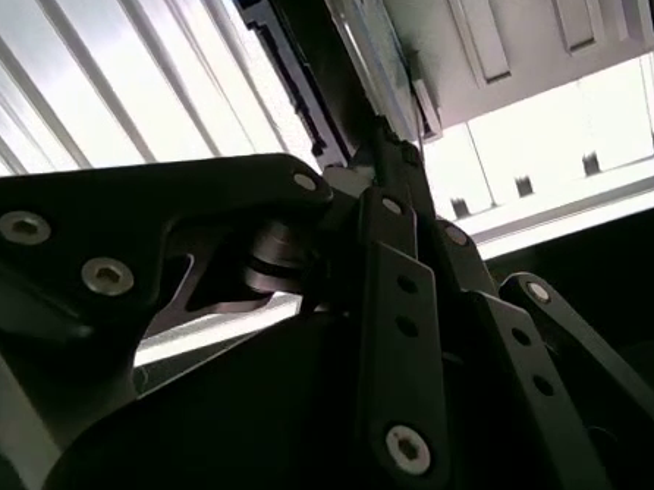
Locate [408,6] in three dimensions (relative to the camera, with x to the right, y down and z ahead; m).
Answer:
(0.040, -0.117, 0.277)

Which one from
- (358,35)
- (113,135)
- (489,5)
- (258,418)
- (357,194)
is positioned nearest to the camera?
(258,418)

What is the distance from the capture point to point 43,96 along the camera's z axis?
0.327 meters

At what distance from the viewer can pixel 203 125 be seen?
1.091 feet

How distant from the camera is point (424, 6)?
0.907ft

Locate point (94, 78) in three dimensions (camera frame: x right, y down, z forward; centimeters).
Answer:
(-12.9, -9.2, 31.9)

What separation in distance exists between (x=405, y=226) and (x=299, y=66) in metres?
0.060

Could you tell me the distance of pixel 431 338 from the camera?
8.5 centimetres

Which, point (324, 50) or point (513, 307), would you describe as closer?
point (513, 307)

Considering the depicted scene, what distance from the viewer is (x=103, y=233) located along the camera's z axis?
8.1 centimetres

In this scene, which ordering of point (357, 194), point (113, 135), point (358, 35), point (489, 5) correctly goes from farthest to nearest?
point (113, 135)
point (489, 5)
point (358, 35)
point (357, 194)

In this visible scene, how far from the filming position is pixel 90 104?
32.8 centimetres

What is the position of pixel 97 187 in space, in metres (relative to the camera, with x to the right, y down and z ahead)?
(-0.034, -0.009, 0.088)

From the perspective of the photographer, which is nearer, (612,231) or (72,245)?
(72,245)

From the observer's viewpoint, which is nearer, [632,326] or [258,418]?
[258,418]

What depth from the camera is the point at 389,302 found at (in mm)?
87

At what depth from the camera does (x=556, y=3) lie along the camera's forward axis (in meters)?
0.267

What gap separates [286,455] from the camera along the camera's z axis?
68 mm

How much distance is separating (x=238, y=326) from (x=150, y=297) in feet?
1.138

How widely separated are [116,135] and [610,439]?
12.24 inches

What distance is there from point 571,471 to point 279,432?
36 millimetres

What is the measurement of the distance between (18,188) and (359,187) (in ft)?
0.243
